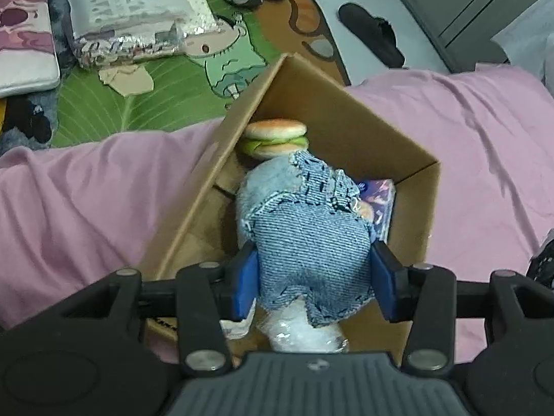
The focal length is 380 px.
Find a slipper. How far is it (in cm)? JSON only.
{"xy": [371, 33], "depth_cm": 112.9}
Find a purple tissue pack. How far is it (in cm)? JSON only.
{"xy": [379, 198], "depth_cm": 29.1}
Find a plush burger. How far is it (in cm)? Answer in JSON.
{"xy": [276, 136], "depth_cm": 25.8}
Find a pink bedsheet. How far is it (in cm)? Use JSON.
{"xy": [488, 135], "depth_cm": 45.1}
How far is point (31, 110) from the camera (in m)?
0.59
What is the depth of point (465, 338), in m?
0.31
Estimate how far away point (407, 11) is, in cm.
140.1
